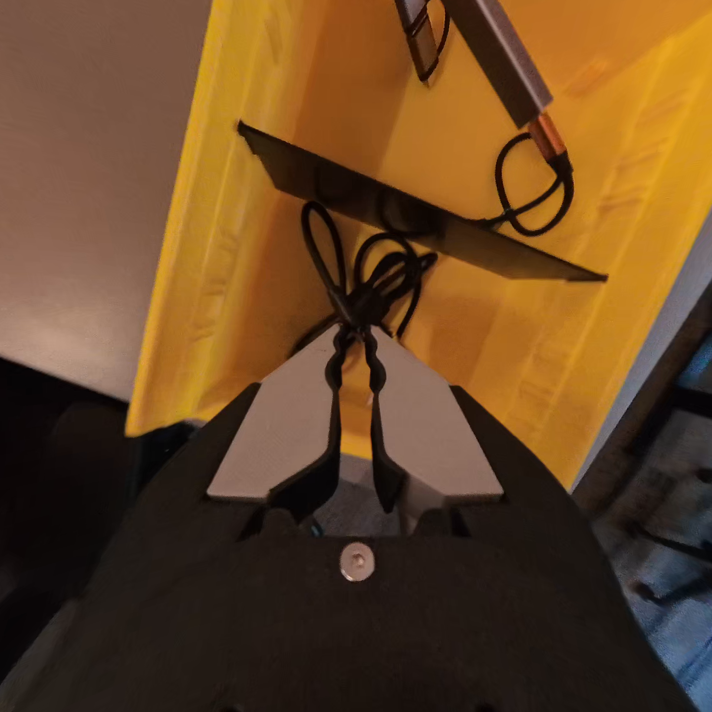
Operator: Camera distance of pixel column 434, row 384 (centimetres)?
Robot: 9.6 cm
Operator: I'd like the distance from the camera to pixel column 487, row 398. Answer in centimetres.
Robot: 22.6 cm
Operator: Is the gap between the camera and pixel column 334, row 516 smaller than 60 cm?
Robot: nope
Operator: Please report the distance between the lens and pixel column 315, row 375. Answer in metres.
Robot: 0.099 m
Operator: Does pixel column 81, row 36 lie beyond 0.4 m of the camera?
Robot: nope
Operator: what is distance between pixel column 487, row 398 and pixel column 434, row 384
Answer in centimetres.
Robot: 15.2 cm
